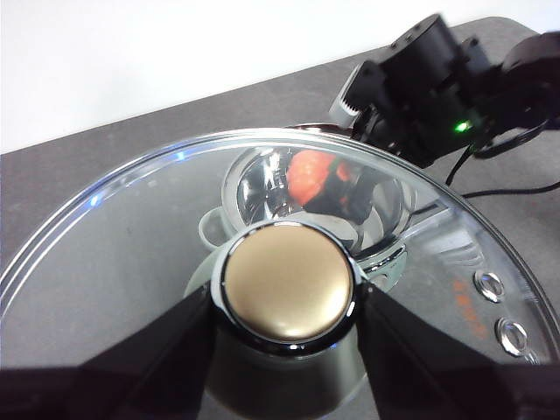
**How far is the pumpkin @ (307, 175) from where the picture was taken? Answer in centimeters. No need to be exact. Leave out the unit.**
21

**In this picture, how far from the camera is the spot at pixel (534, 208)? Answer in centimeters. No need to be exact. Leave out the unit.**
63

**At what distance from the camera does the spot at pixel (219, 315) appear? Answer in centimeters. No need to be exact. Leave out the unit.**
11

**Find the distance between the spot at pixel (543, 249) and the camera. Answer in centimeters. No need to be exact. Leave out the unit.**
58

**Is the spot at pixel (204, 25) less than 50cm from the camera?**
No

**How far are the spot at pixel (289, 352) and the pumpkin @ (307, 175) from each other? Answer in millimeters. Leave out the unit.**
125

